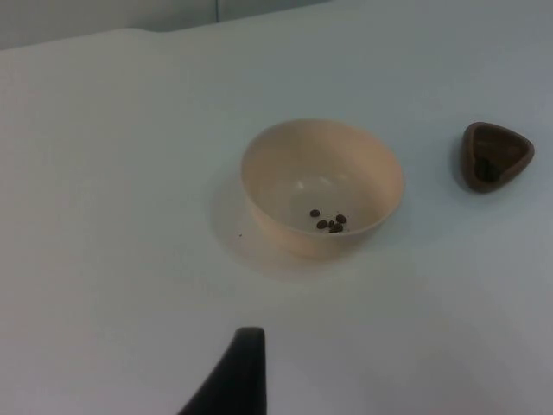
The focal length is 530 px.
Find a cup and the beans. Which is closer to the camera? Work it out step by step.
Cup: at (494, 154), depth ~ 58.9 cm
Beans: at (334, 226), depth ~ 50.9 cm
Compare the depths: 50.9 < 58.9
Closer: beans
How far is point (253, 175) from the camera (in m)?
0.49
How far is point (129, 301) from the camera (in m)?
0.45
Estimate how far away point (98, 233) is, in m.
0.49
